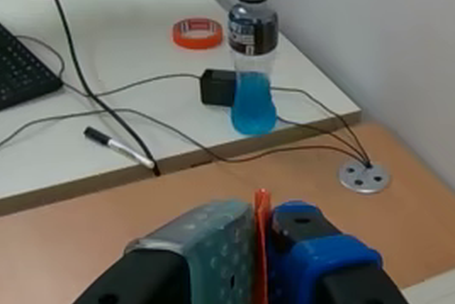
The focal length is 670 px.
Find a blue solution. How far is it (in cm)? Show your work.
Location: (253, 106)
Endpoints: (253, 72), (253, 135)
Size in pixels = 135 - 72 = 63 px
Actual size ≈ 9.3 cm
Distance from the camera = focal length · actual size / size in pixels = 670 · 9.3 / 63 = 98.9 cm
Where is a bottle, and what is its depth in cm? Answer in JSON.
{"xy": [253, 21], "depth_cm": 88.6}
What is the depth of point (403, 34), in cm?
93.1
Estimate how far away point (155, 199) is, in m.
0.89
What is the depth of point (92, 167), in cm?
91.3
